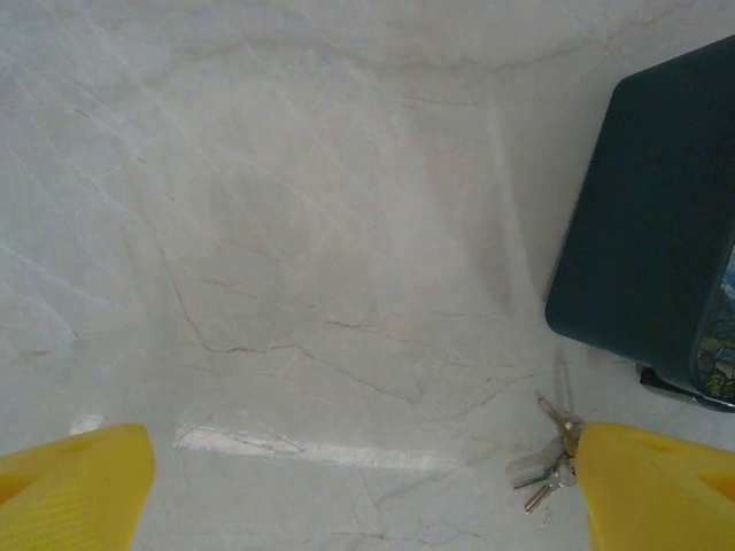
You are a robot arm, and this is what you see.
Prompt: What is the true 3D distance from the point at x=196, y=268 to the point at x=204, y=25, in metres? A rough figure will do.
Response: 0.09 m

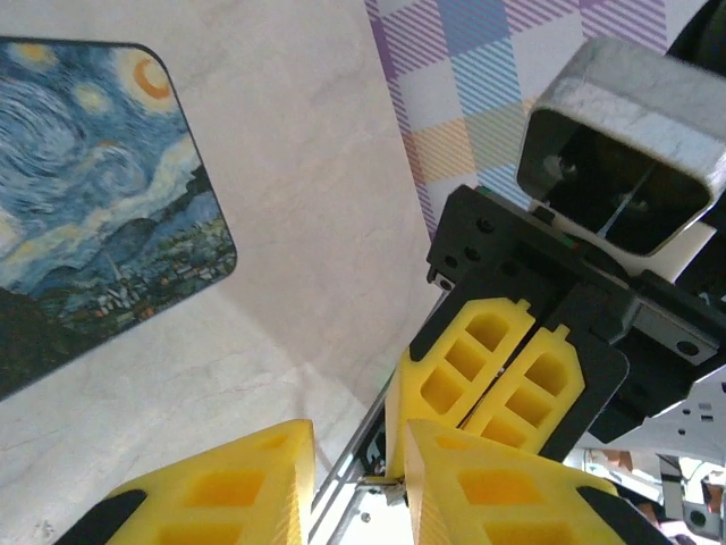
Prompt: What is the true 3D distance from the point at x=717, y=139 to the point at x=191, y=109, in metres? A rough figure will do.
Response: 0.34 m

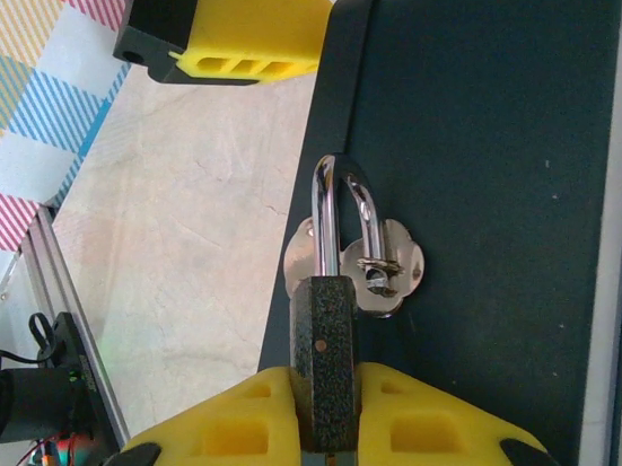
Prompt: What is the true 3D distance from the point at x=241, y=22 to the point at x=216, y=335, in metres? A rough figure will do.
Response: 0.25 m

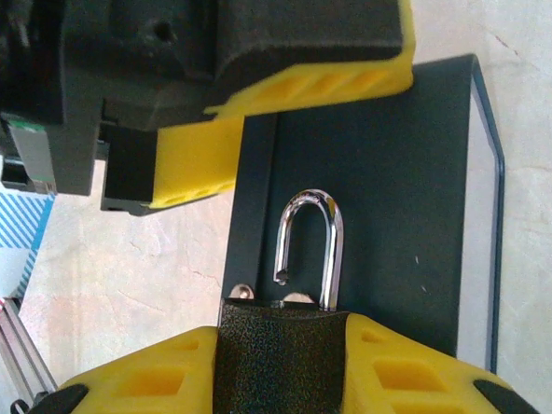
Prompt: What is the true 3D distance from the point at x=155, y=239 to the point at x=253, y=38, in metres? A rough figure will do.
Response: 0.35 m

